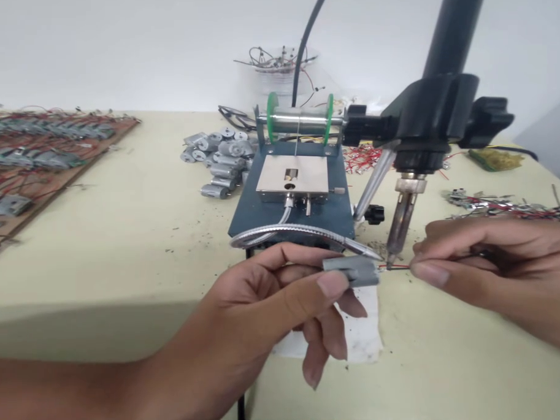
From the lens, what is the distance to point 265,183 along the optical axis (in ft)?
0.60

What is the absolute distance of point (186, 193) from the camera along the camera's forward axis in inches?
12.36

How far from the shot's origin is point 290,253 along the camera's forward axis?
14.6cm

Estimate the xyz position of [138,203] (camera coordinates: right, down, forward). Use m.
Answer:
(-0.199, -0.012, 0.305)

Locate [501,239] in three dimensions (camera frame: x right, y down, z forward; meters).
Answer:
(0.120, 0.021, 0.099)

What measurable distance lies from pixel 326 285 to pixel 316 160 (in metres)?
0.14

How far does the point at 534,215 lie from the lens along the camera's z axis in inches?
9.02

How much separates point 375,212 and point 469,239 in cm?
9.9

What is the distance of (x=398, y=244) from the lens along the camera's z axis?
0.329 feet

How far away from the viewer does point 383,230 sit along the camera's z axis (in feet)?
0.81

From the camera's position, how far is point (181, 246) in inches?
9.96

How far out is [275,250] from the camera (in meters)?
0.15

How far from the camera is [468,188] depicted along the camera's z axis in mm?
273

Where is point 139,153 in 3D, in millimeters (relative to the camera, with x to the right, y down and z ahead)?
(-252, -138, 383)
